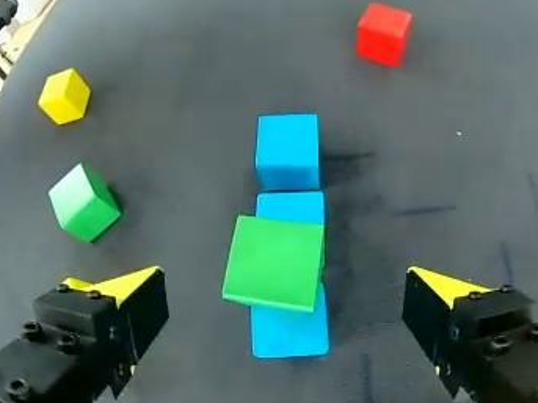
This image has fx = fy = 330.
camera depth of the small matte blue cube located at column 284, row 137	16.3 cm.
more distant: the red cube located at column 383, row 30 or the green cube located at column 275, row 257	The red cube.
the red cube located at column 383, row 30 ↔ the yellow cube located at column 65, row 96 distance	23.5 cm.
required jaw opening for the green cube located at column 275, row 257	3.0 cm.
